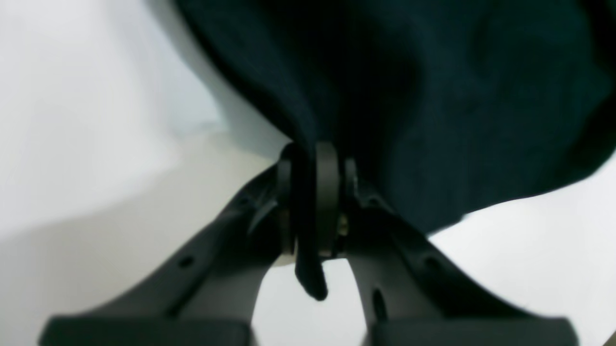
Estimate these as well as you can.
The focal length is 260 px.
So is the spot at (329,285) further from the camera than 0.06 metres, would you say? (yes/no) Yes.
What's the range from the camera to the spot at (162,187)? Roughly 0.108 metres.
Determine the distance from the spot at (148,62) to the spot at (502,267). Roughly 0.212 metres.
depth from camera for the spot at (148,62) Roughly 0.104 metres.
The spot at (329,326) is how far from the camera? Roughly 0.130 metres.
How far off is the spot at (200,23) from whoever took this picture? Roughly 0.103 metres.
